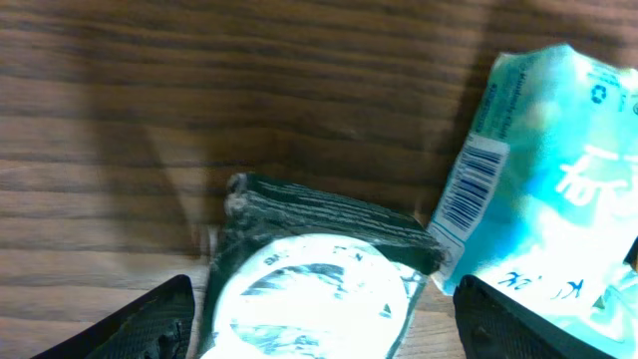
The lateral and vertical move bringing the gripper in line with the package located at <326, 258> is 0.2cm to the right and 1.6cm up.
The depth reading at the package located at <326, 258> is 8.6cm.
